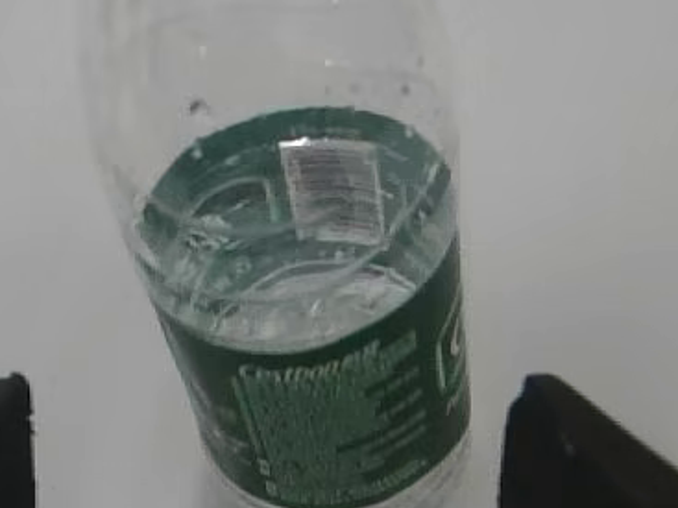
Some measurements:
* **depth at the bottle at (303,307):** 145 mm
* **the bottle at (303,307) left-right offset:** 7 mm to the right
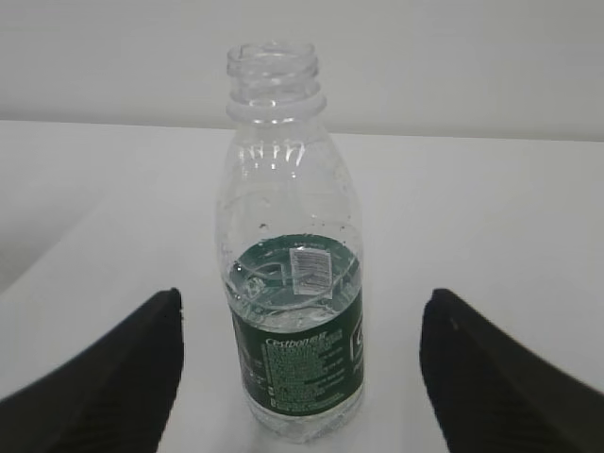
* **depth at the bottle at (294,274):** 178 mm
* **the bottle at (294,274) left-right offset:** 1 mm to the left
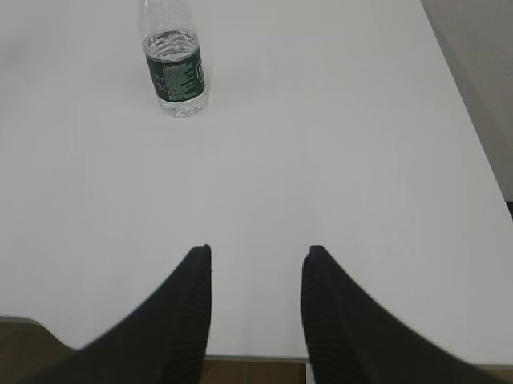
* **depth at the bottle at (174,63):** 412 mm
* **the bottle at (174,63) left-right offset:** 78 mm to the left
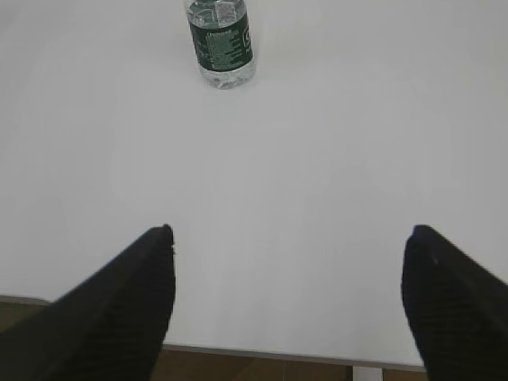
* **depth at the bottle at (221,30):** 423 mm
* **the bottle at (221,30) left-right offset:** 56 mm to the left
